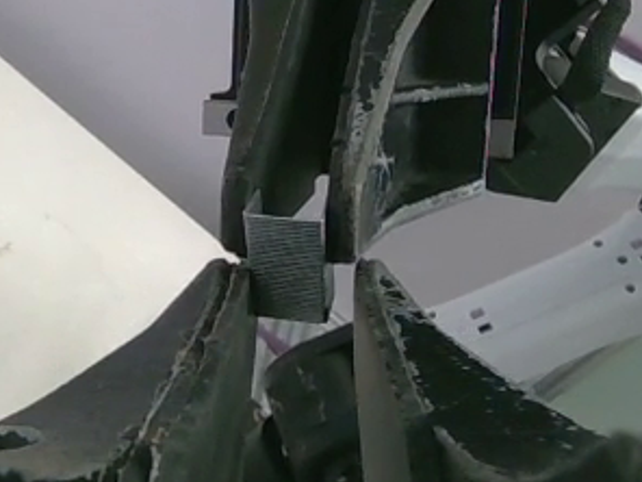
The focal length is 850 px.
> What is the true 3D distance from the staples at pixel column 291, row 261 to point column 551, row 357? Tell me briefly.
Straight line: 15.4in.
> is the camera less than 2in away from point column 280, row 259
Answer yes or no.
no
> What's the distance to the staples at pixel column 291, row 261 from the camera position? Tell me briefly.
It's 5.2in away.
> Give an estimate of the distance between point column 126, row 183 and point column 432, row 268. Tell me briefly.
Approximately 11.8in.
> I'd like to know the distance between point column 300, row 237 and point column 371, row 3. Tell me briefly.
Around 1.9in, point to point.
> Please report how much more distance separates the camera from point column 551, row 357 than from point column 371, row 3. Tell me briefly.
That's about 13.4in.
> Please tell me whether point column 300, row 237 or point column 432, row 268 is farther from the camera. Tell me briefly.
Point column 432, row 268 is farther.
